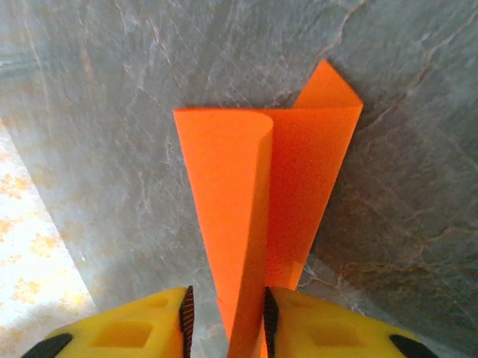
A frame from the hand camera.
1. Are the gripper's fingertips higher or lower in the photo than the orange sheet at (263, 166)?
lower
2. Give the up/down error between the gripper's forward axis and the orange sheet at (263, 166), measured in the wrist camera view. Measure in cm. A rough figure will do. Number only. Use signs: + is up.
+4
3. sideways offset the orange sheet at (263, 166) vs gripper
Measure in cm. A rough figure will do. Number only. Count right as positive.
+1
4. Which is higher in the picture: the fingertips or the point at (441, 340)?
the fingertips
